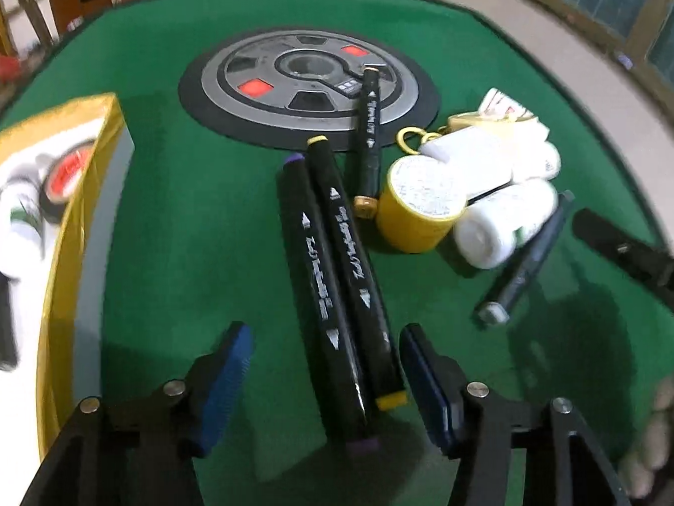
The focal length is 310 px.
### Would nudging the camera leftward bring the white bottle at pixel x=508, y=217 closer to the middle of the view?
No

### Relative to the white bottle at pixel x=508, y=217, is steering to the left a move away from or toward it?
Away from

